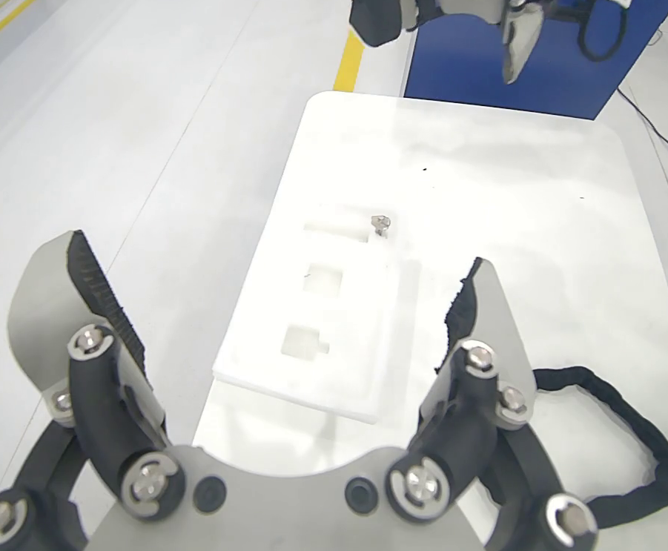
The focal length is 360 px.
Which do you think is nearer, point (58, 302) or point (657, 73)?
point (58, 302)

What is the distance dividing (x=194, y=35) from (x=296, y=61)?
26.52 inches

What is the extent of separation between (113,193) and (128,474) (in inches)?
61.09

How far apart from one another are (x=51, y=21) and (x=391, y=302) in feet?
9.622

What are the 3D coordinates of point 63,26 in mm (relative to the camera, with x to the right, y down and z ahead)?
(-1722, -1592, 1884)

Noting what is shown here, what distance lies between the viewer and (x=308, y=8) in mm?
1936

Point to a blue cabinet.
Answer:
[503, 85]

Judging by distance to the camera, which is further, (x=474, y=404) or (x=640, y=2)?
(x=640, y=2)

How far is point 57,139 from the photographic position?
143.7 cm

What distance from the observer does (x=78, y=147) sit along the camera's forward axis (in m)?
1.414

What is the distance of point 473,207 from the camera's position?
595 mm

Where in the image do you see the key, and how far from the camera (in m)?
(381,222), 0.529 m

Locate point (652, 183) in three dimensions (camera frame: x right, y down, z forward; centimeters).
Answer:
(126.0, -36.1, 144.9)

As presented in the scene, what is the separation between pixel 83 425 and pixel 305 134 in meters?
0.668

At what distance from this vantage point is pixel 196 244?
1.219m

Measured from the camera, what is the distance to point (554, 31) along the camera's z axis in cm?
62.5

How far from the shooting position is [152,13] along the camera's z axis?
6.301 feet

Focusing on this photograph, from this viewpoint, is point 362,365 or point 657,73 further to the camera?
point 657,73

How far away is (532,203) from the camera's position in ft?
1.970
